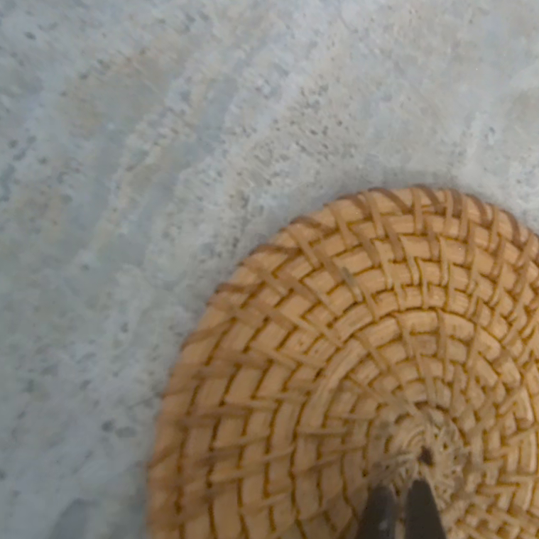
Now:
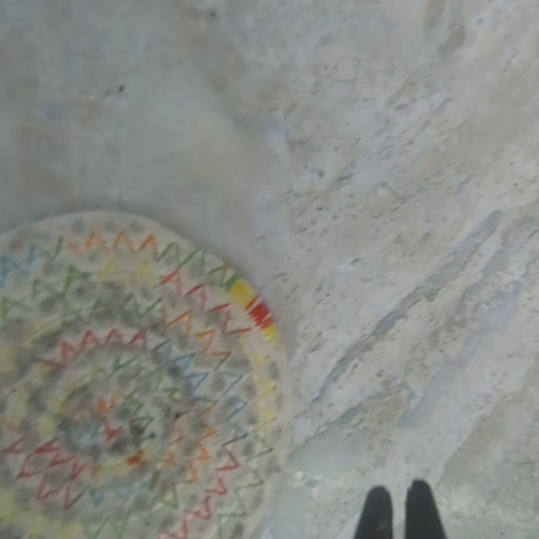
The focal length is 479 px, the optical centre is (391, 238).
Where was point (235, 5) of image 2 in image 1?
out of view
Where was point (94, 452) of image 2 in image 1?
out of view
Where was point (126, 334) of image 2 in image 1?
out of view
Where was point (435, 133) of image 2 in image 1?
out of view
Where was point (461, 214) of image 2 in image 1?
out of view
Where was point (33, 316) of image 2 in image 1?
out of view
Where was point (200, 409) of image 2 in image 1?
out of view
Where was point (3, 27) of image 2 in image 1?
out of view
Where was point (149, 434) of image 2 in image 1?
out of view
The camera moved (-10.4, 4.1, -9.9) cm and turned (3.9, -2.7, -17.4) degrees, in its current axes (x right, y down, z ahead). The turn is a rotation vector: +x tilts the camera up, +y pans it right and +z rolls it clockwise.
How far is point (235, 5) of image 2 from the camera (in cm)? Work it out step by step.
In image 1: out of view, so can't triangulate
Depth by eye ~ 15.4 cm
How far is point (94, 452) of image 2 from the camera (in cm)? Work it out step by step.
In image 1: out of view, so can't triangulate
Depth by eye ~ 13.3 cm
